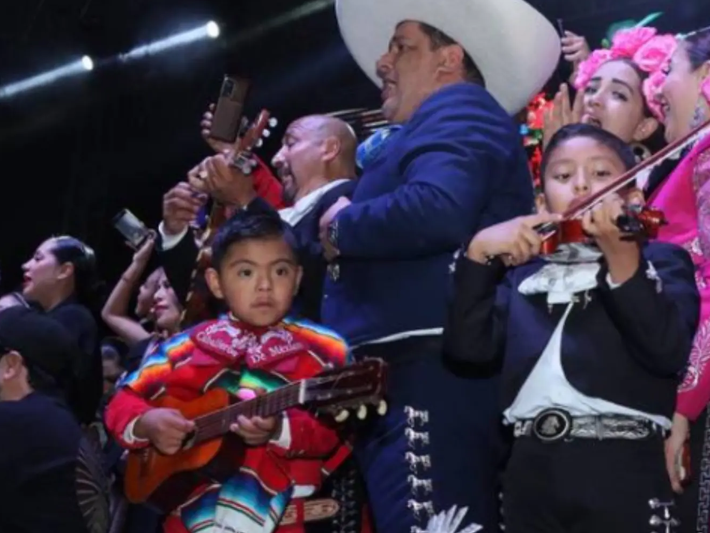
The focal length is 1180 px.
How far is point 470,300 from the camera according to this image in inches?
92.5

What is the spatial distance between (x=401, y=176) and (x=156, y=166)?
6.38 m

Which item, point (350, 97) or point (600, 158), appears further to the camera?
point (350, 97)

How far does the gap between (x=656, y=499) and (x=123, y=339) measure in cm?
400

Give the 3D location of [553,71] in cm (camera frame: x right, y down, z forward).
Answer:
(55, -54, 324)

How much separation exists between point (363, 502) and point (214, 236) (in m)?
0.81

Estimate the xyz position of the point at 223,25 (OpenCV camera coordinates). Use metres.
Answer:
(-0.96, -1.77, 8.72)

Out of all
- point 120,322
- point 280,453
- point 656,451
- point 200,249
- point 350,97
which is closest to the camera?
point 656,451

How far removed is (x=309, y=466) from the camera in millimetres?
2775

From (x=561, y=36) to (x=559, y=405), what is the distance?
132 inches

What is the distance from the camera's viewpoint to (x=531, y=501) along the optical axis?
2234mm

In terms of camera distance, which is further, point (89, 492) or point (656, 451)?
point (89, 492)

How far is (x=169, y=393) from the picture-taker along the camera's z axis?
2.80 m

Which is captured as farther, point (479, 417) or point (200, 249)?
point (200, 249)

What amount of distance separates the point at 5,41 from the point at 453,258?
20.8ft

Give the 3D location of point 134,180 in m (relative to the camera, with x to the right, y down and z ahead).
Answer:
(-1.63, -0.63, 8.77)

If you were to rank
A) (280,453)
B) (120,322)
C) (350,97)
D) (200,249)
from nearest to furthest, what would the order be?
(280,453) → (200,249) → (120,322) → (350,97)

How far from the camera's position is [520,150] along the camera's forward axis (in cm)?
276

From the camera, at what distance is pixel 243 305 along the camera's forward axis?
283 cm

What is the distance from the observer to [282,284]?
2863 millimetres

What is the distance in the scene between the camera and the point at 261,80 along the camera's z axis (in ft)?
28.8

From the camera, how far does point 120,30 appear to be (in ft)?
28.2

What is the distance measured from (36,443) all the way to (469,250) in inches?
75.5
